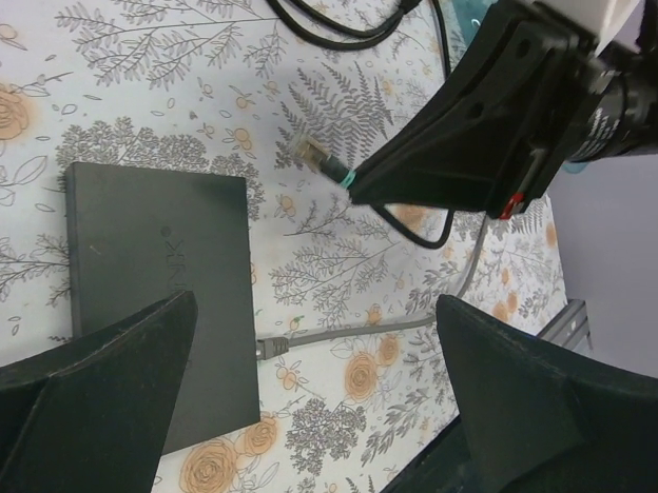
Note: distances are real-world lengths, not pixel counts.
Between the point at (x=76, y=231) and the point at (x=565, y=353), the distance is 8 in.
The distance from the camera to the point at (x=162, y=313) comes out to 5 in.
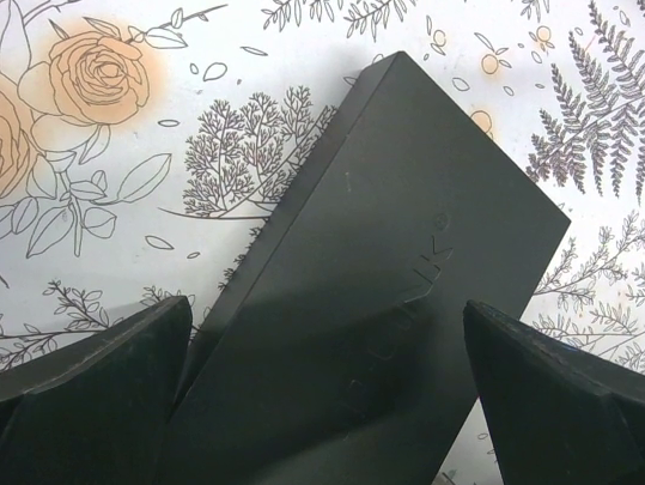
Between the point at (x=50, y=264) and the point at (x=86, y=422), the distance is 3 in.
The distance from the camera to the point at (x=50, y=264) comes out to 5 in.
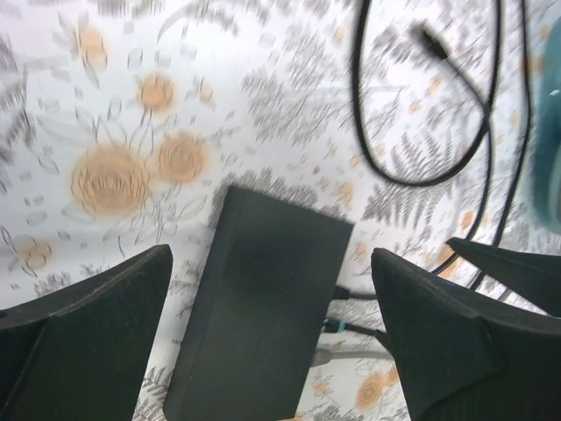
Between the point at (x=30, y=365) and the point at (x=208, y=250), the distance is 6 in.
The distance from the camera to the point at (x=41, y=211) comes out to 7 in.
